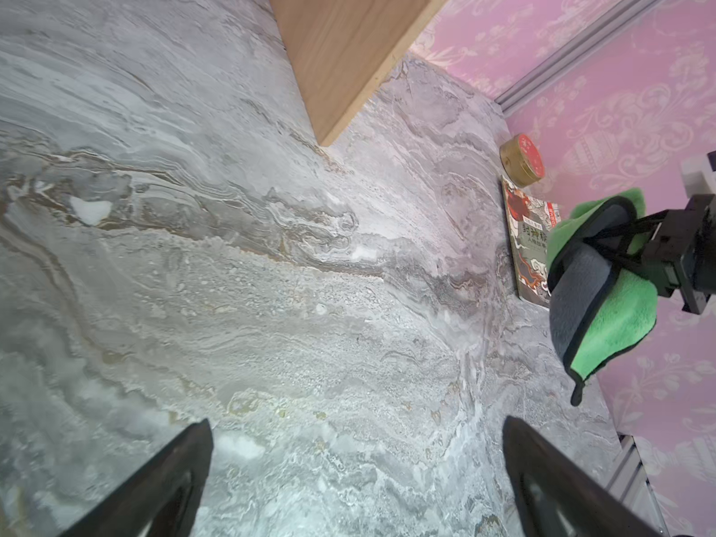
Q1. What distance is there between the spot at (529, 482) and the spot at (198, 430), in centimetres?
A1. That's roughly 9.5 cm.

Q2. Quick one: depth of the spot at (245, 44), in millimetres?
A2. I'd say 312 mm.

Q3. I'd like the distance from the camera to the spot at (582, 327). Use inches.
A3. Depth: 11.7 in.

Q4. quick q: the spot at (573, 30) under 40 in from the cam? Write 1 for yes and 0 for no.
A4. 1

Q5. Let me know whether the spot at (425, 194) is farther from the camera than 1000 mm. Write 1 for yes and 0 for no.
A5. 0

